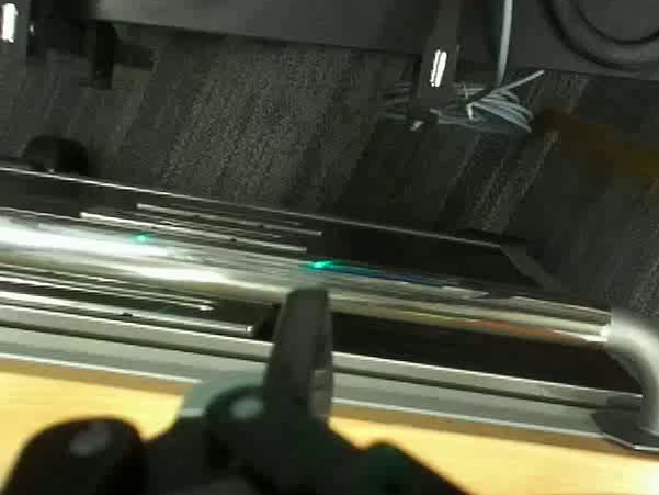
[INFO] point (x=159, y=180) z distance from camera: 1017 mm
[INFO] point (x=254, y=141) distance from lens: 997 mm
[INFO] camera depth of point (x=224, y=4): 513 mm
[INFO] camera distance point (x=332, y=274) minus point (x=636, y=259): -606 mm
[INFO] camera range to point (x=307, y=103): 986 mm
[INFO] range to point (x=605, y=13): 492 mm
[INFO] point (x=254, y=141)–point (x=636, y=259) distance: 491 mm
